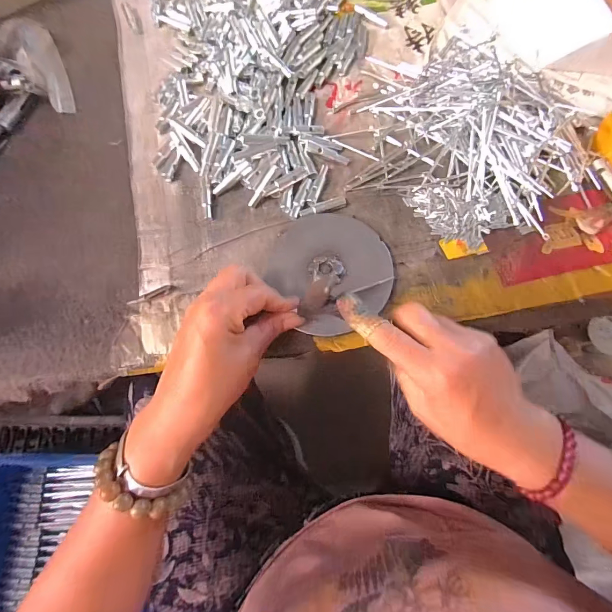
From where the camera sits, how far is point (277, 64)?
0.423m

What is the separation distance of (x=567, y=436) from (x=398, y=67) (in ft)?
1.483

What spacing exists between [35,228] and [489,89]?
1.661 ft

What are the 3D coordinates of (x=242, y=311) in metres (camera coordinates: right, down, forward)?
(-0.047, 0.002, 0.286)

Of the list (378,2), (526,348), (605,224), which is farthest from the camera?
(526,348)

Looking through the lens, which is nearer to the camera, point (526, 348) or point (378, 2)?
point (378, 2)

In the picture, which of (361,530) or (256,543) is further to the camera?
(256,543)

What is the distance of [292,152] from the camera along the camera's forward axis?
40.6 centimetres

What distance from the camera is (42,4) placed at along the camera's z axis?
50.7 centimetres

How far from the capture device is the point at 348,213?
381mm

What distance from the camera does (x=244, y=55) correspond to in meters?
0.426

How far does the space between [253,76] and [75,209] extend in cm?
25.3

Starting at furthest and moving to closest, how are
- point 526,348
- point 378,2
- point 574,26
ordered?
point 526,348, point 378,2, point 574,26

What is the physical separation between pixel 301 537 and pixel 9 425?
548mm

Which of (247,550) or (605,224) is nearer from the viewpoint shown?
(605,224)

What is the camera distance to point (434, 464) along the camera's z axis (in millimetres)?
442

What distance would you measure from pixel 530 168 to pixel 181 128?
0.384 metres

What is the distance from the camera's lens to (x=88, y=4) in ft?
1.651

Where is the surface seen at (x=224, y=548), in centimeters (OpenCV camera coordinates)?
(-8.8, 26.6, 43.5)

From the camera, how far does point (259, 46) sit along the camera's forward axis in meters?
0.433

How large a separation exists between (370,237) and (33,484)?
616mm

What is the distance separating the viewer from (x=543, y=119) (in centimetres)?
35.6

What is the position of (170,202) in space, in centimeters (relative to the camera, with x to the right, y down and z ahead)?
(-14.6, -11.6, 40.3)
